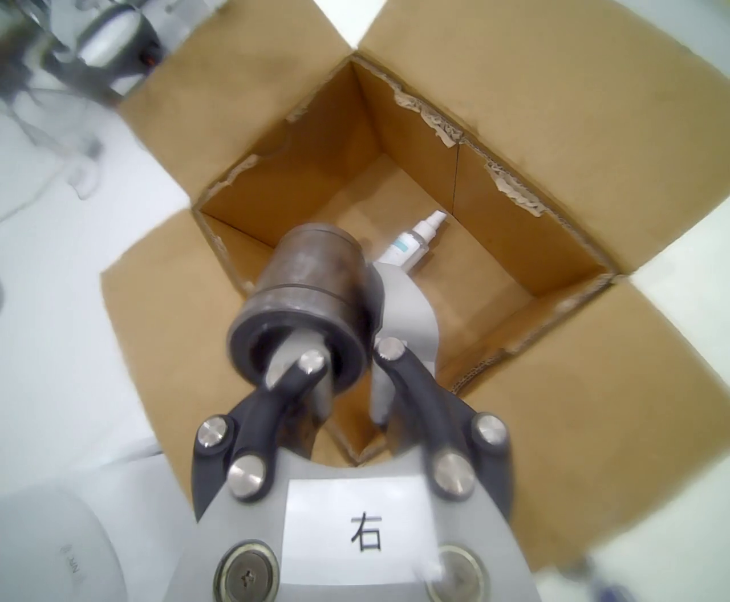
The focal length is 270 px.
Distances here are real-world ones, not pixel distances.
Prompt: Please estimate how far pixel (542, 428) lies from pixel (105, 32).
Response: 108.9in

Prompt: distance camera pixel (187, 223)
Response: 11.1in

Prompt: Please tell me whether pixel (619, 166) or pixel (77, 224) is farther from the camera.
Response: pixel (77, 224)

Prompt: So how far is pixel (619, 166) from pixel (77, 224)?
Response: 104.9in

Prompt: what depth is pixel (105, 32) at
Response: 59.2in

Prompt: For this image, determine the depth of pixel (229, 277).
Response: 10.1in

